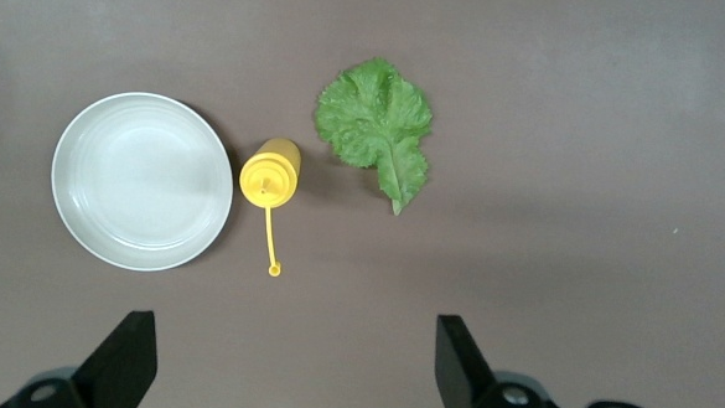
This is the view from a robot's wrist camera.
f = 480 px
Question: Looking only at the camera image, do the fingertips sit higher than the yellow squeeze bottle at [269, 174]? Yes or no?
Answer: no

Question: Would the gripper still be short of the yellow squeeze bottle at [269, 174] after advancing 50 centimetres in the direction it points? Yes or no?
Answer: no

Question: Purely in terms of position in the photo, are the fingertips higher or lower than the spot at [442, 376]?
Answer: higher

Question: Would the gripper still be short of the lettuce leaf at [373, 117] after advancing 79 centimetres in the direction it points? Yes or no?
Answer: no

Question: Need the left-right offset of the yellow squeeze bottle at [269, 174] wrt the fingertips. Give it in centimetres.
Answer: 3.7 left

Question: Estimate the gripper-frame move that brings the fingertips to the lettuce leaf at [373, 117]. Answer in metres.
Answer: 0.060 right, 0.054 up, 0.364 forward

